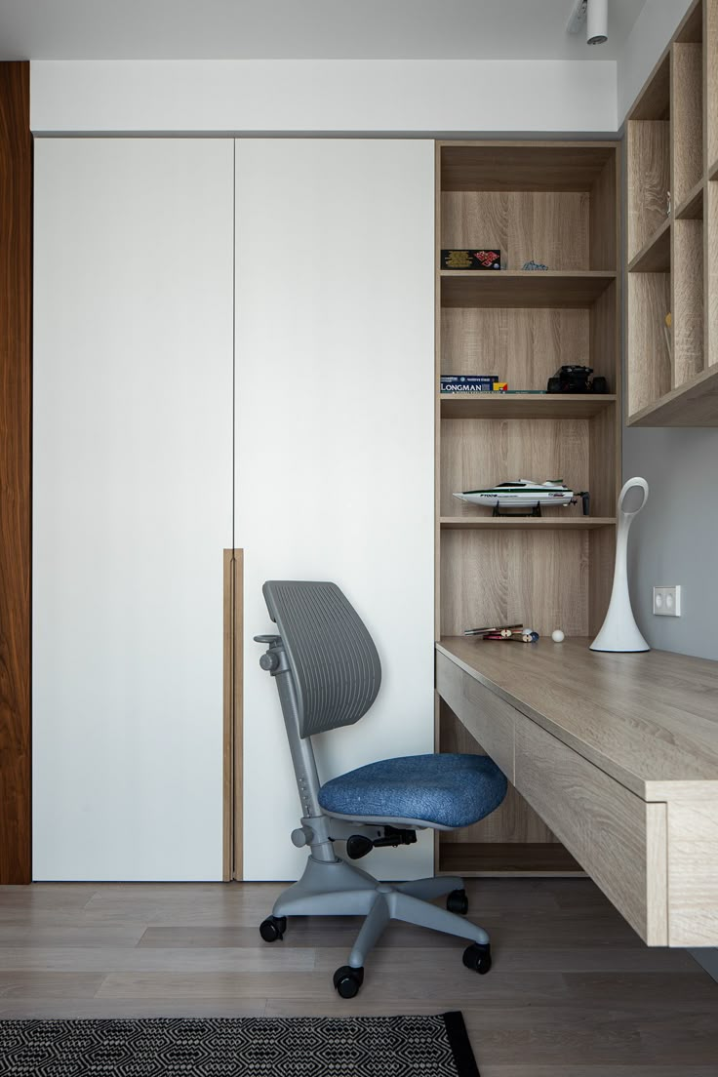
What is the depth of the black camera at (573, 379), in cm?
279.5
